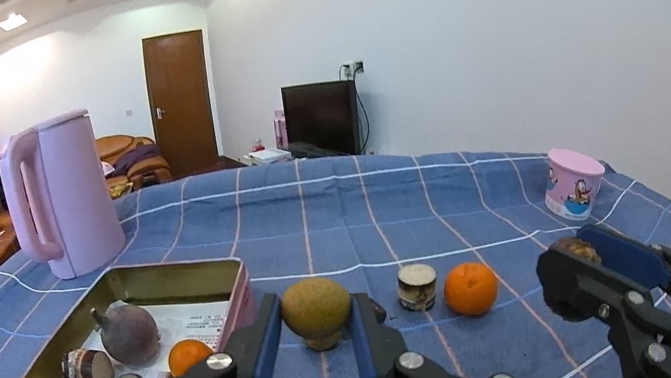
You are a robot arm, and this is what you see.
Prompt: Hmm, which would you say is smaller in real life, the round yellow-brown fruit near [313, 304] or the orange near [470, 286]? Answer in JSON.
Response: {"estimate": "round yellow-brown fruit"}

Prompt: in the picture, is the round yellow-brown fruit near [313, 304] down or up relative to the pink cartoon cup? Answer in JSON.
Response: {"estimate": "down"}

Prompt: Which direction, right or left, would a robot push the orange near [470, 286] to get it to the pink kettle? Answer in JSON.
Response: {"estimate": "left"}

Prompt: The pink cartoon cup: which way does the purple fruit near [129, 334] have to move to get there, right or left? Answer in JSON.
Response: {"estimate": "right"}

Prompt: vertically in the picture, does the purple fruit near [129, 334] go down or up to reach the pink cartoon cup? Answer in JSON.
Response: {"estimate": "up"}

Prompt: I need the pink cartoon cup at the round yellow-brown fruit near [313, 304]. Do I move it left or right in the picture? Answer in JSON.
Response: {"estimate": "left"}

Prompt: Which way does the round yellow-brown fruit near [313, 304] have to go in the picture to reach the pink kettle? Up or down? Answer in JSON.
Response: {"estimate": "up"}

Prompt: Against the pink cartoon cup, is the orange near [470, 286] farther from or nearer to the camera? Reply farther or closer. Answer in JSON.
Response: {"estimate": "closer"}

